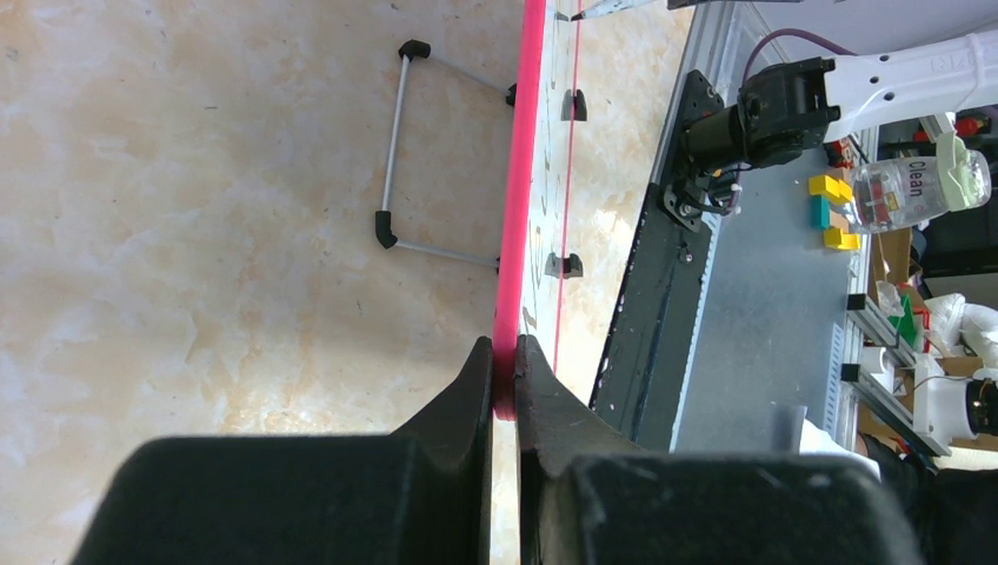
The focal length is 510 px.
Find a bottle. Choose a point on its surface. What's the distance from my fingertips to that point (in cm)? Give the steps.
Where the fingertips would meet: pixel (507, 349), depth ≈ 14.9 cm
Bottle: pixel (909, 188), depth ≈ 80.0 cm
Ahead = object depth − fingertip depth = 80.0 − 14.9 = 65.1 cm
Right of the fingertips ≈ 64.0 cm
Down from the fingertips ≈ -16.9 cm
Distance = √(ahead² + right² + down²) = √(65.1² + 64.0² + (-16.9)²) = 92.8 cm
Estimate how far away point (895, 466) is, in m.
0.955
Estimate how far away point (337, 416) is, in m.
0.320
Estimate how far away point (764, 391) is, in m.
0.646
